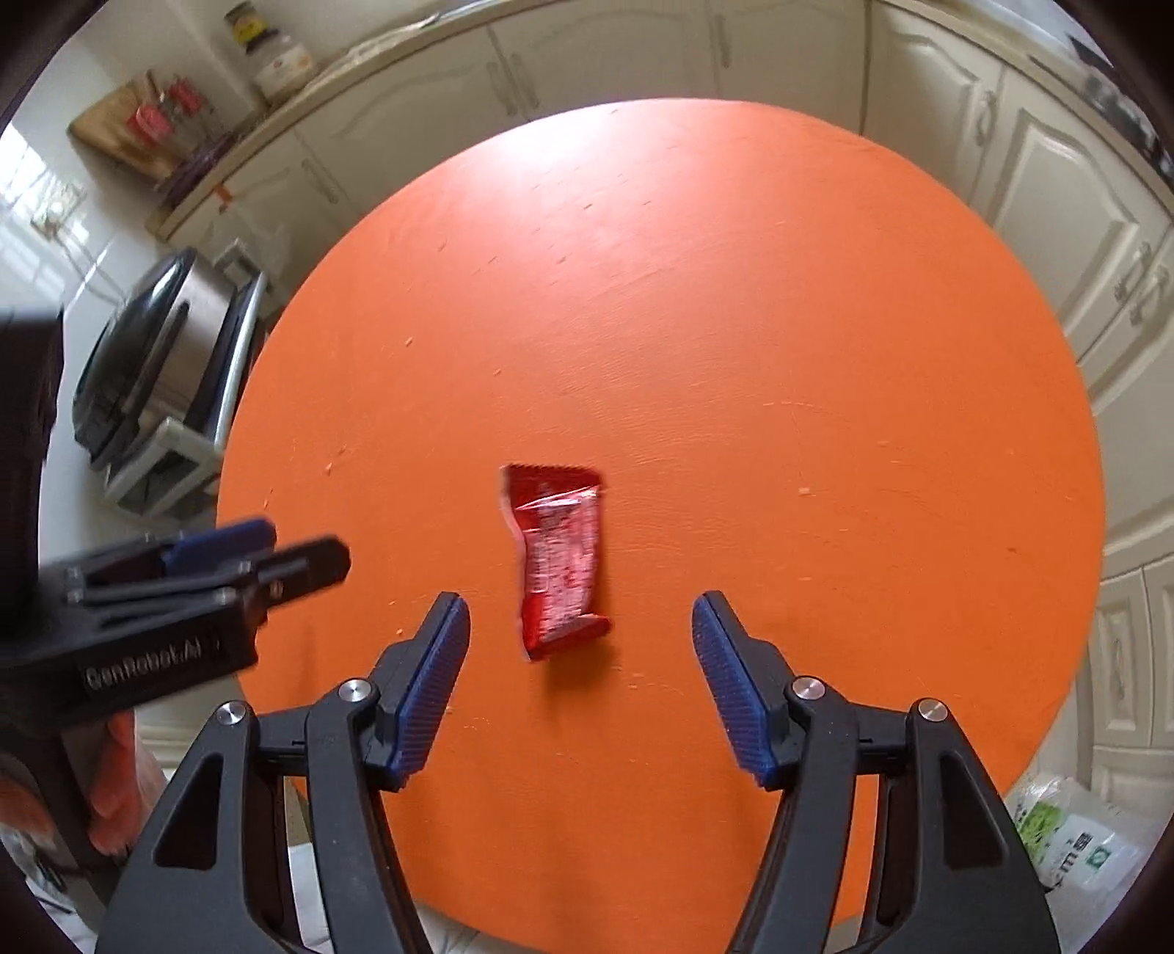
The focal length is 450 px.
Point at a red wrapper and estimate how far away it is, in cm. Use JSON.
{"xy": [552, 505], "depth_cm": 16.6}
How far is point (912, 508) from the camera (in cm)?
13.6
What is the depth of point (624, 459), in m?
0.17
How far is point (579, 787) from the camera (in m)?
0.14
